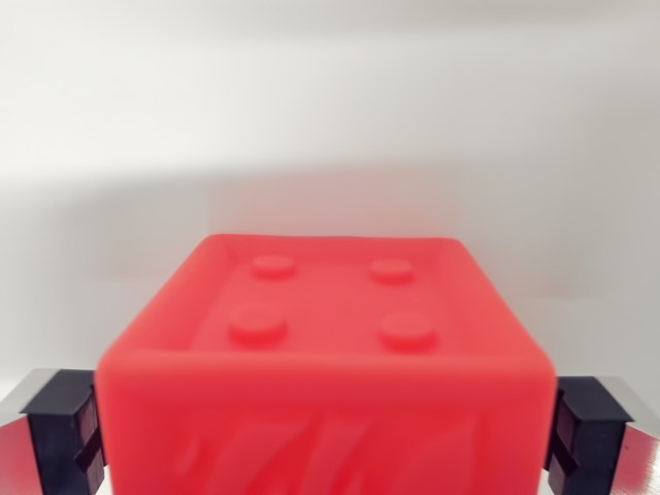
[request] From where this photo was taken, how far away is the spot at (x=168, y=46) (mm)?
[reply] ~100 millimeters
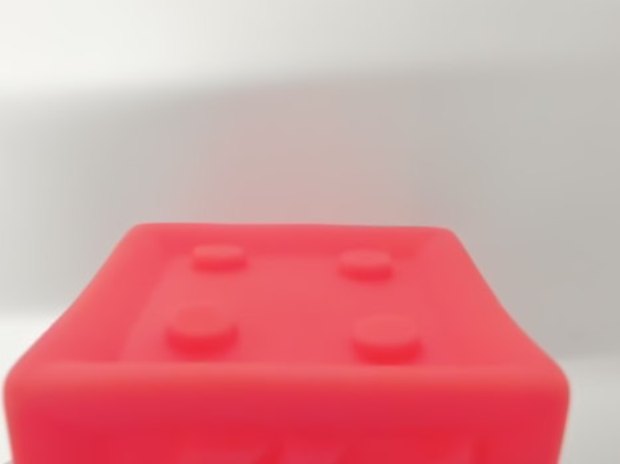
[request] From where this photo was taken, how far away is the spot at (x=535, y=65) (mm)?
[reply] ~134 millimeters
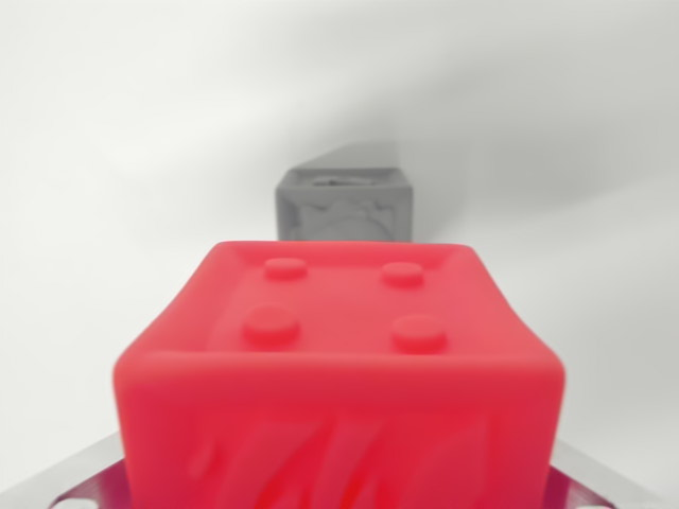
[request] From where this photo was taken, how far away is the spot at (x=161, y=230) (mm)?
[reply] ~267 millimeters
